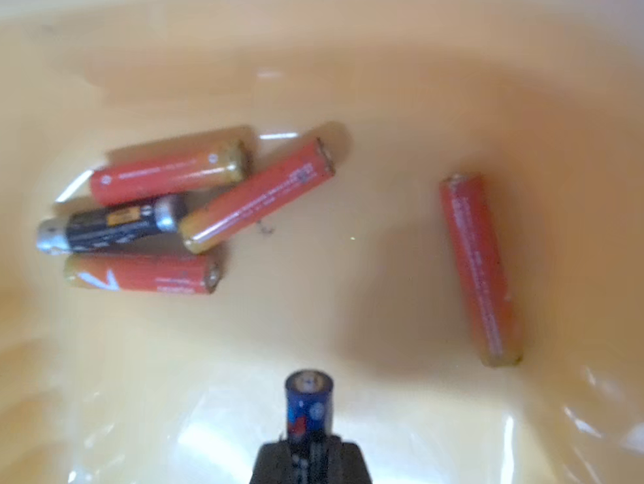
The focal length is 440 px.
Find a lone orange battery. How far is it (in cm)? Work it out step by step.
Pixel: (478, 273)
Edge pixels: (458, 174), (503, 365)
Size in the image = sqrt((503 - 458)^2 + (365 - 174)^2) = 196 px
Physical size: about 4.5 cm
Distance = focal length * physical size / size in the image = 440 * 4.5 / 196 = 10.1 cm
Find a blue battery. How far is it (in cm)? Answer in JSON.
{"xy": [308, 403], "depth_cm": 8.7}
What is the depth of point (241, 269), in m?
0.12
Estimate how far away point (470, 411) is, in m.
0.12
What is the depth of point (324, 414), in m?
0.09
